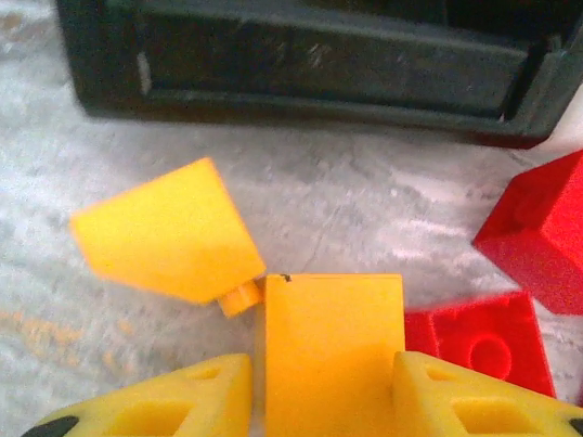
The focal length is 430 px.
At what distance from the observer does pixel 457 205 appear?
0.454ft

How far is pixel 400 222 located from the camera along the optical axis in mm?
134

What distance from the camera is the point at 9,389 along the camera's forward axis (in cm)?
10.9

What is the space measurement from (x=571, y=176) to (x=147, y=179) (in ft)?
0.388

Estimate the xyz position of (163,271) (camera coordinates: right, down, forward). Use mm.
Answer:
(-27, 11, 90)

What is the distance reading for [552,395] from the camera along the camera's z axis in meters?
0.106

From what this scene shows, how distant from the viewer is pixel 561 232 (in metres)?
0.107

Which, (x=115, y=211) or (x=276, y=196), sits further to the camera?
(x=276, y=196)

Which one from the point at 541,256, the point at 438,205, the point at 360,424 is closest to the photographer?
the point at 360,424

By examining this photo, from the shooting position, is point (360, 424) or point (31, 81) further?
point (31, 81)

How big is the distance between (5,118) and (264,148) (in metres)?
0.072

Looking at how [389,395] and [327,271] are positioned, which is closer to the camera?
[389,395]

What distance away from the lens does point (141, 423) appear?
73 mm

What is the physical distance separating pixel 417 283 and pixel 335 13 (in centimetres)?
8.2

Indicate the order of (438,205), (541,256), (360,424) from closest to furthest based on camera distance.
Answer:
(360,424)
(541,256)
(438,205)

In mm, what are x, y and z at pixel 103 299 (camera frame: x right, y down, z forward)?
(-50, 22, 116)

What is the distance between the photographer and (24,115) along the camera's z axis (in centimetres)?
12.1

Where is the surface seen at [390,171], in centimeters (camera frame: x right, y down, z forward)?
(3.2, -1.5, 13.7)

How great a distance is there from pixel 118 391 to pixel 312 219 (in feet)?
0.239

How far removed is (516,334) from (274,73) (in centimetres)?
9.2

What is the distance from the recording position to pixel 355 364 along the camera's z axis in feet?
0.302

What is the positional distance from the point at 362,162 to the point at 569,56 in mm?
62

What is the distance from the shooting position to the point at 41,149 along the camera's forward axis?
0.121 m
